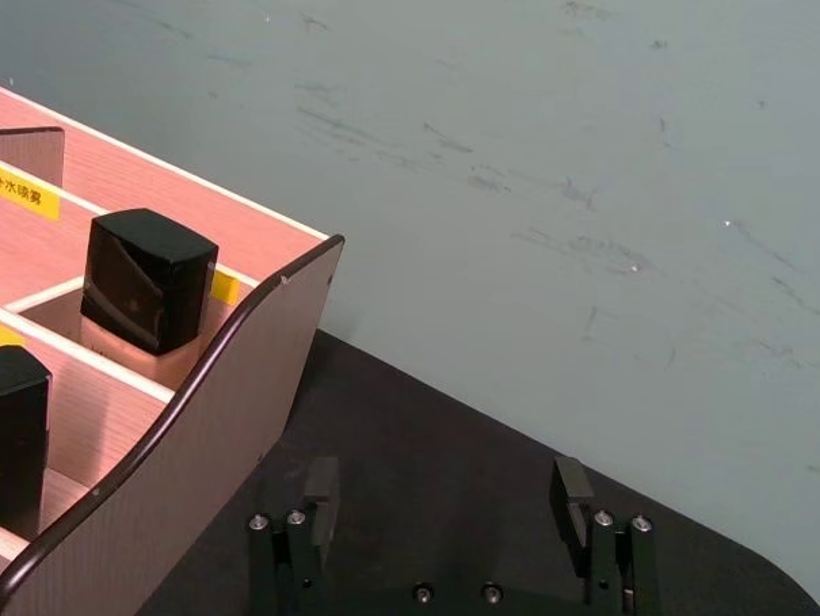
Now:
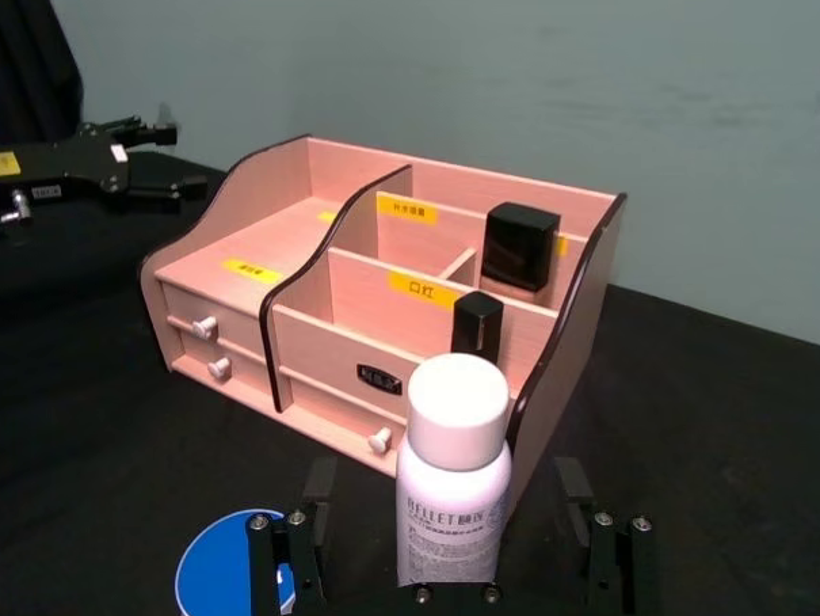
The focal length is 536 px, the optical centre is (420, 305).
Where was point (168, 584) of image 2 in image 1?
out of view
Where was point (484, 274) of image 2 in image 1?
[85, 315]
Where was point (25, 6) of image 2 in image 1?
out of view
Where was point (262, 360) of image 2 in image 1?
out of view
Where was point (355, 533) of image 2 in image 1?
out of view
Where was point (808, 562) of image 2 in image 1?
out of view
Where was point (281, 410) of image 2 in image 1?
out of view
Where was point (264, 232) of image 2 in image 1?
out of view
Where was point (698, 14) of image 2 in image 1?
[471, 55]
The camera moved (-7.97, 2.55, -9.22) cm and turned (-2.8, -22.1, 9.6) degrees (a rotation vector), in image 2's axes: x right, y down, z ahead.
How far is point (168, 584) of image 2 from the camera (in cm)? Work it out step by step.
Same point in image 1: out of view, so can't triangulate
Estimated depth ≈ 27.0 cm
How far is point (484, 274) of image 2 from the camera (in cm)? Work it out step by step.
Same point in image 1: (85, 315)
Lens distortion: small
Without the rotation = (85, 315) rotated by (2.8, 22.1, -9.6) degrees = (329, 321)
Disparity in x = 329 - 484 = -155 px
Pixels from centre = 329 - 420 = -91 px
Depth = (focal length · move right - pixels from centre · move ahead) / disparity = (536 · (-7.97) - (-91) · (-9.22)) / (-155) = (-4271.92 - 839.02) / (-155) = -5110.94 / (-155) = 33.0 cm
